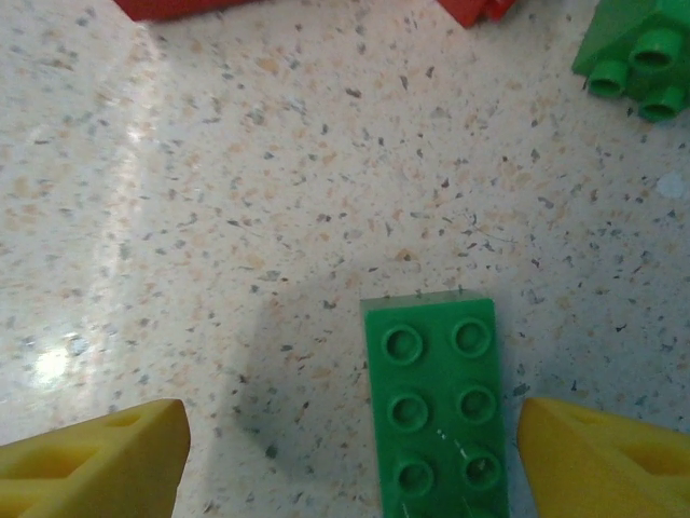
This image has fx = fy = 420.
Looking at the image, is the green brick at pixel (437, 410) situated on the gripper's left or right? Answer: right
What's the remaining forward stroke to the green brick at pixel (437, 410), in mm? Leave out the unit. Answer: 8
